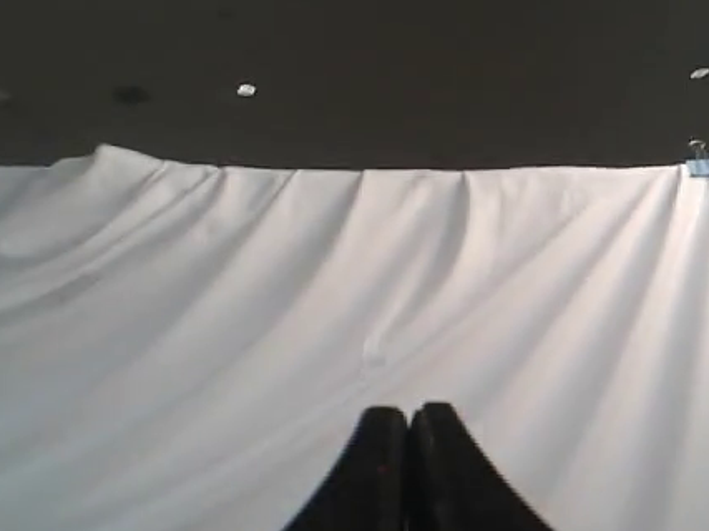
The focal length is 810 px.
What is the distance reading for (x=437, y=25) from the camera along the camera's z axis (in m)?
1.96

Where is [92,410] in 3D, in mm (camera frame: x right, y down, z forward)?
(-257, 143, 822)

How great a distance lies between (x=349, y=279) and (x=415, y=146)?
45.38 inches

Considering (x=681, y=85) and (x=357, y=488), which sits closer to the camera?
(x=357, y=488)

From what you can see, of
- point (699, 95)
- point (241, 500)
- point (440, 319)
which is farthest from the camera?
point (699, 95)

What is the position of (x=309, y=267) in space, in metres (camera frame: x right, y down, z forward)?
(-0.048, 0.003, 0.883)

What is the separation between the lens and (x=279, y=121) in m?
2.04

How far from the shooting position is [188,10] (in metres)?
2.00

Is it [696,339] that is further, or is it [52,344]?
[696,339]

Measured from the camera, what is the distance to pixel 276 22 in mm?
1997

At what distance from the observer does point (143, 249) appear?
87.1 centimetres

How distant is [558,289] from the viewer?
90.2 centimetres

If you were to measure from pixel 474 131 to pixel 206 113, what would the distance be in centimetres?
65.5

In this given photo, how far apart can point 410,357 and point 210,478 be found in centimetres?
23.6

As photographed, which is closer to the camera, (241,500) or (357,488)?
(357,488)

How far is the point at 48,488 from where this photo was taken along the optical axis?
0.80m

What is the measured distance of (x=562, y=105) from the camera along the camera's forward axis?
6.347ft

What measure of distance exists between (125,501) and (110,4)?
1.52m

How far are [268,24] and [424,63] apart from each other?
38.8 centimetres

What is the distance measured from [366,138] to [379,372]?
48.36 inches

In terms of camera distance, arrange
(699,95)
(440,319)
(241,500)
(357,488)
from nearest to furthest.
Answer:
(357,488)
(241,500)
(440,319)
(699,95)

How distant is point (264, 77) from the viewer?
2.03 m

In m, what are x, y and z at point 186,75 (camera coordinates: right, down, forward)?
(-0.406, -0.462, 2.029)
